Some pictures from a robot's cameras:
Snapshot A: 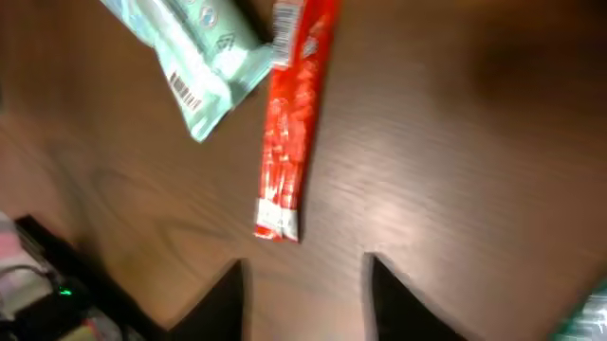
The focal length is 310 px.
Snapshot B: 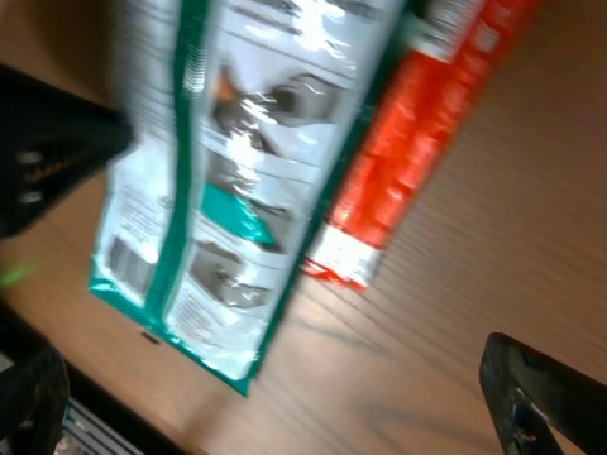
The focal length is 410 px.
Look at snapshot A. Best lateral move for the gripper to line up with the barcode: left.
